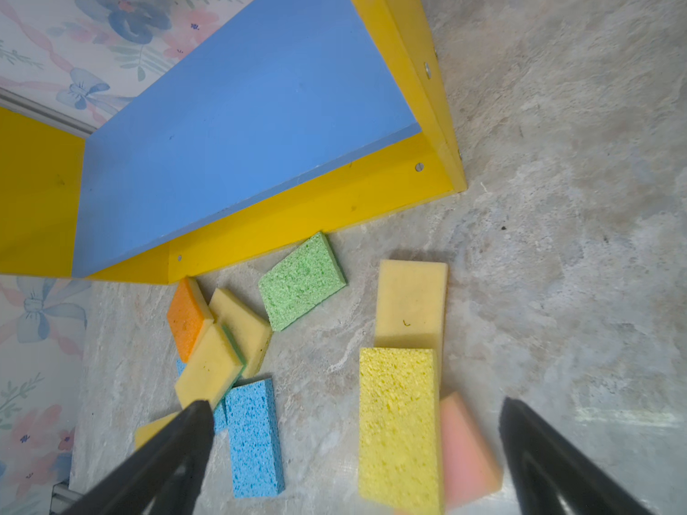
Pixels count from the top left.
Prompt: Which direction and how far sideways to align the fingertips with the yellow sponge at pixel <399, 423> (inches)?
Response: Right: 1.6 inches.

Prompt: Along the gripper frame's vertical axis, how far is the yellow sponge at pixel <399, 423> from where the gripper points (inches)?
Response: Down: 6.7 inches.

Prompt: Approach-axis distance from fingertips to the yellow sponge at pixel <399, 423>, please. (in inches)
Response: Approximately 4.5 inches.

